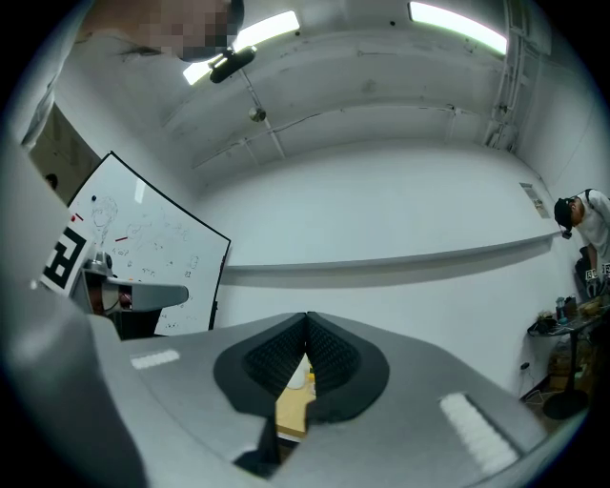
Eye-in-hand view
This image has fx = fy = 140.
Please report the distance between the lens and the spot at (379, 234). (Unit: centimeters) Around 92.3 centimeters.
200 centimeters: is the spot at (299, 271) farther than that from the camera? No.
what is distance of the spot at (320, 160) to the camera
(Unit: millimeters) Approximately 1549 millimeters.
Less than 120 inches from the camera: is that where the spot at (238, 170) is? Yes.
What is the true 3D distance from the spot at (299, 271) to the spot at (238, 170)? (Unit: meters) They're about 1.949 meters apart.
